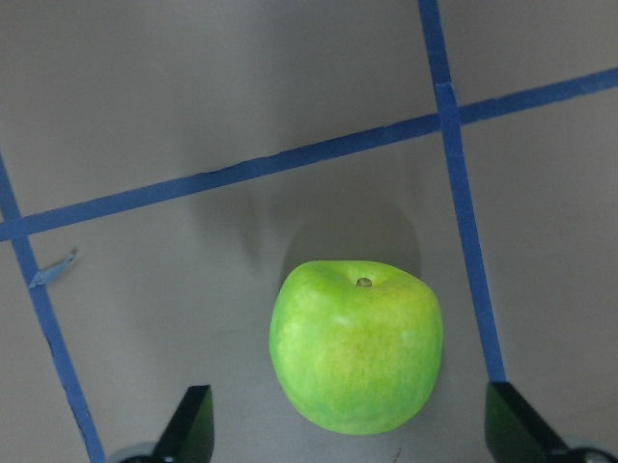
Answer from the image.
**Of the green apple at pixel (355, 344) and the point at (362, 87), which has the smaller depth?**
the green apple at pixel (355, 344)

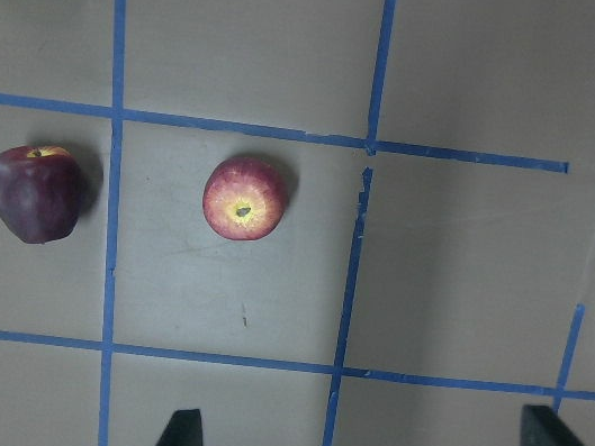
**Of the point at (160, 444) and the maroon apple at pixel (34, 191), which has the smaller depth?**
the point at (160, 444)

